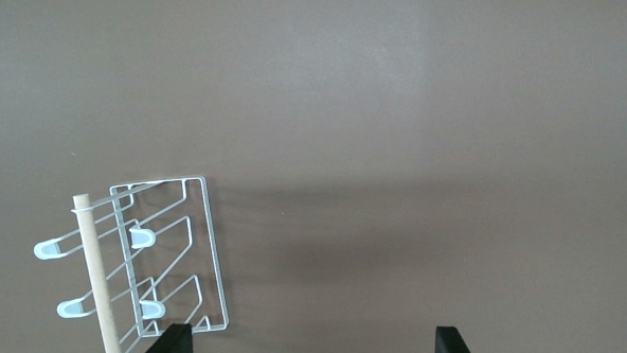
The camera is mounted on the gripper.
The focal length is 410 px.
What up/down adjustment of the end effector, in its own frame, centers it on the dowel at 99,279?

0.063 meters down

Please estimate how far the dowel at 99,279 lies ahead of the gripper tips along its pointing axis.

0.245 meters

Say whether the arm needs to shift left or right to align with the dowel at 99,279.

left

